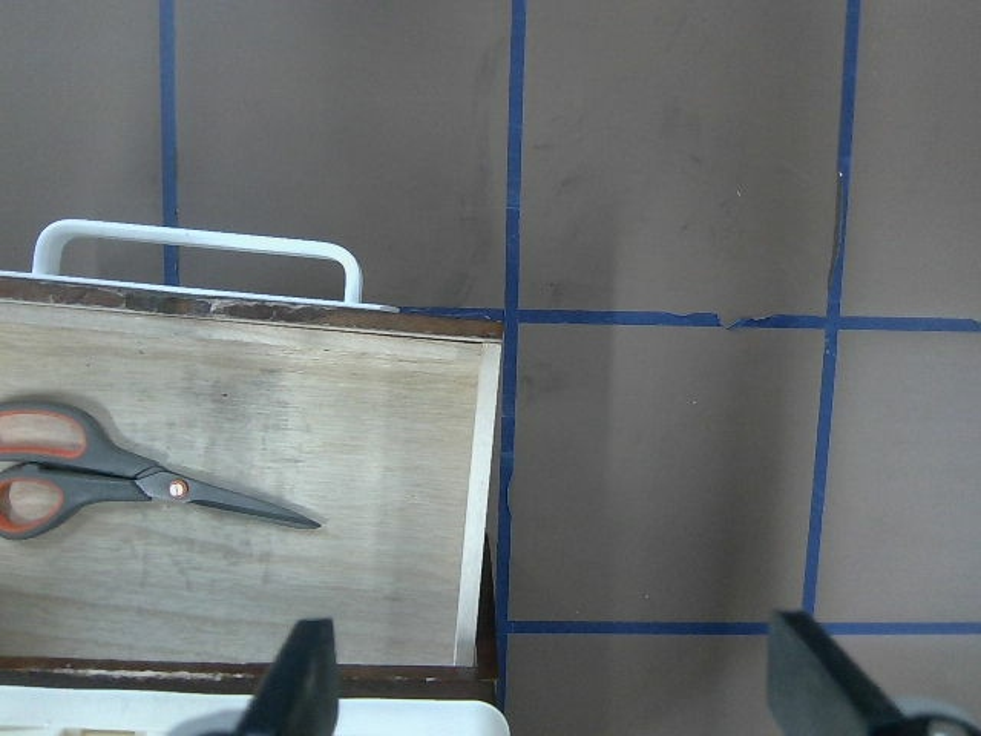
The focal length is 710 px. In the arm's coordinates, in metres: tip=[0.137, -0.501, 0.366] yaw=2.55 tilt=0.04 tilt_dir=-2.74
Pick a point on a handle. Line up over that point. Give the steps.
Handle: at (63, 436)
Spot straight below the gripper: (502, 415)
Offset right in the picture: about -0.244 m
Offset up in the picture: about 0.011 m (measured parallel to the ground, though from here the point appears below the landing spot)
Picture right, in the arm's axes = (cos(yaw), sin(yaw)) = (cos(2.55), sin(2.55)) = (-0.830, 0.558)
Picture up, in the arm's axes = (-sin(yaw), cos(yaw)) = (-0.558, -0.830)
Move = offset right * picture right + offset up * picture up = -0.244 * (-0.830, 0.558) + 0.011 * (-0.558, -0.830) = (0.196, -0.145) m
New position = tip + move = (0.137, -0.501) + (0.196, -0.145) = (0.333, -0.646) m
Distance to move = sqrt(0.196^2 + (-0.145)^2) = 0.244 m
Lined up already (within 0.02 m)? 0.244 >= 0.02, so no
